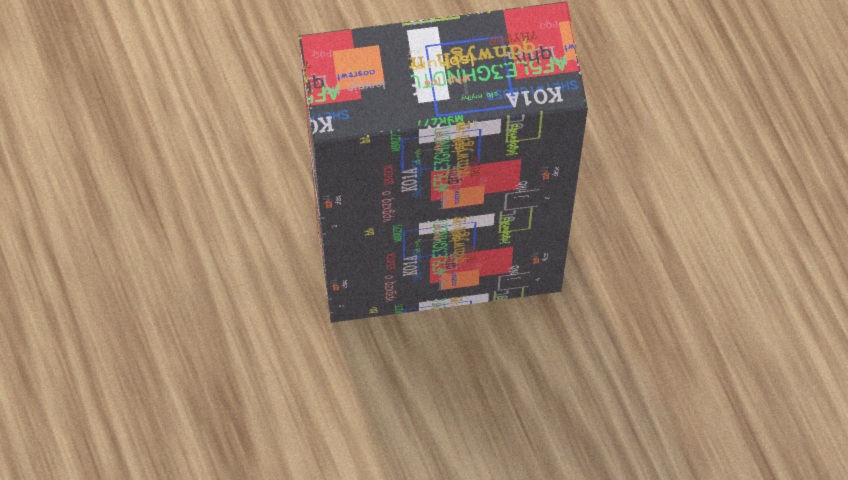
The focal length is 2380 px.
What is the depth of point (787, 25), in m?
1.002
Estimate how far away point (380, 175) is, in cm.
82.8
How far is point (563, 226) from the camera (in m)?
0.893
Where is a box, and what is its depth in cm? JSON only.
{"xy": [444, 158], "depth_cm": 82.2}
